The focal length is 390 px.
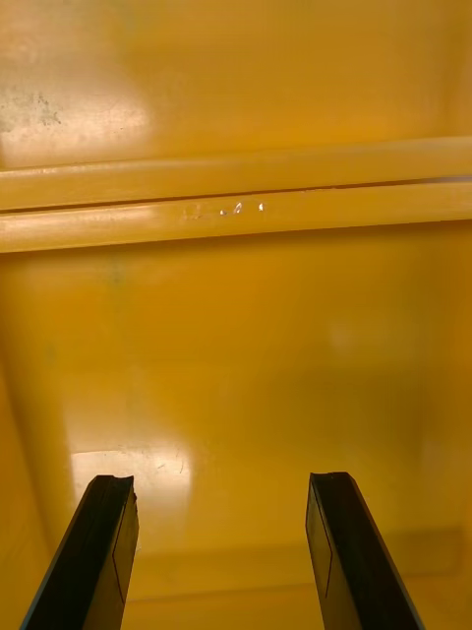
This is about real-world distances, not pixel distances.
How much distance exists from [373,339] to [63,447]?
0.210 metres

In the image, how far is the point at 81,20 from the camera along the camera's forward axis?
0.610ft

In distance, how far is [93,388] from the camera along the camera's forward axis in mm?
240

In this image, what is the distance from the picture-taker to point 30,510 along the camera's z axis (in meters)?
0.257

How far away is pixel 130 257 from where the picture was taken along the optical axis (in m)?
0.218

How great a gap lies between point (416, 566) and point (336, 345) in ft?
0.641

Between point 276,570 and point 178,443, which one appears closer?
point 178,443

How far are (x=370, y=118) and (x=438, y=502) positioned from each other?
26.1 centimetres

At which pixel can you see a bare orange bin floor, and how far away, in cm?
(237,374), 24.0 cm

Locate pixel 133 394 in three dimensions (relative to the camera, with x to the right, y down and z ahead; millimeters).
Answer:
(-58, 55, 241)

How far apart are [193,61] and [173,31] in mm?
16

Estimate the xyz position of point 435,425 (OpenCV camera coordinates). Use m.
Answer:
(0.139, 0.080, 0.255)

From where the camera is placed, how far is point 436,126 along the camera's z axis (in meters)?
0.205

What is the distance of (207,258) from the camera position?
0.219 m

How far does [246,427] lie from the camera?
0.823ft

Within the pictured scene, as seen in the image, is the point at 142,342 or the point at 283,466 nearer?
the point at 142,342

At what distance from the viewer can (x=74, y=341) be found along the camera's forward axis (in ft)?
0.757

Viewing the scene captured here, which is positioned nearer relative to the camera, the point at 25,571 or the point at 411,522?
the point at 25,571
